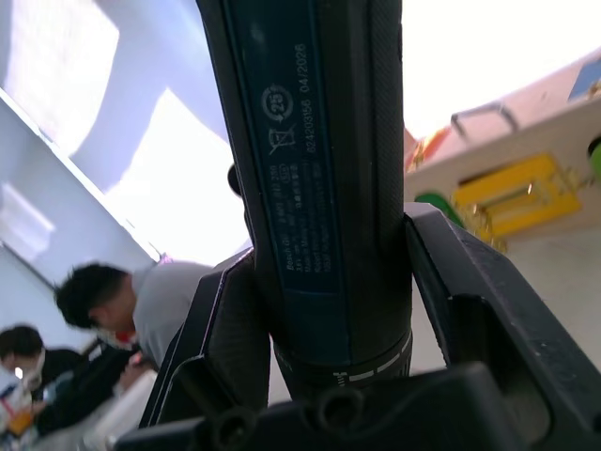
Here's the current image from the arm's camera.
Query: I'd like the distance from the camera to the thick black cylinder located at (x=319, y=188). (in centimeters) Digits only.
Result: 6.4
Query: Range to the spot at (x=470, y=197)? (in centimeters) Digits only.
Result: 40.0
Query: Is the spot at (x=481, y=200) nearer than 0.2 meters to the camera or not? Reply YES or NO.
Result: NO
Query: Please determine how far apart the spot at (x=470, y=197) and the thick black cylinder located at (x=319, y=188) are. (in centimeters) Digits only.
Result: 38.2
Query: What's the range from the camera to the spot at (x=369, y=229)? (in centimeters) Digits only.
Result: 6.9
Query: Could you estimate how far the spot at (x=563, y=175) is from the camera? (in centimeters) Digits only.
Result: 34.1
